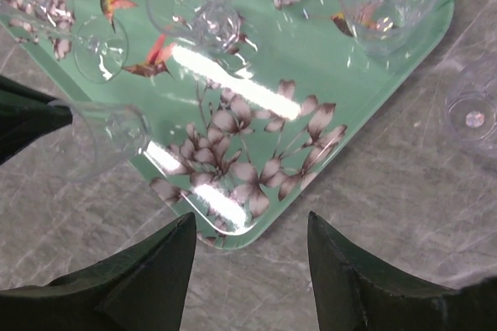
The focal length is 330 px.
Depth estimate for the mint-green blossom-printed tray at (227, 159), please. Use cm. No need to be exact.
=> 33 centimeters.
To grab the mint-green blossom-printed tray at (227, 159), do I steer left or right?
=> Left.
